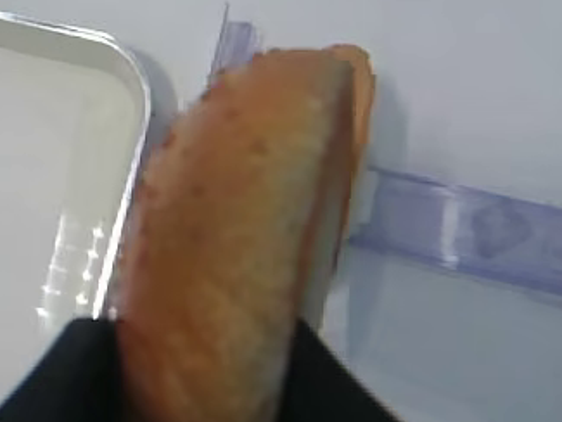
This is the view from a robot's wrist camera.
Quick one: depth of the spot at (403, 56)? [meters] around 0.353 meters
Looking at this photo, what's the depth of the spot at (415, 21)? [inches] around 13.9 inches
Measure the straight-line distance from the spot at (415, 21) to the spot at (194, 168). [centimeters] around 26.9 centimeters
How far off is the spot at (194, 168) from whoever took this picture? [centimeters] around 10.3 centimeters
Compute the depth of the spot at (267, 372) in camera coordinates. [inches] around 3.8 inches
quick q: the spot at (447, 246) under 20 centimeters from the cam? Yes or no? no
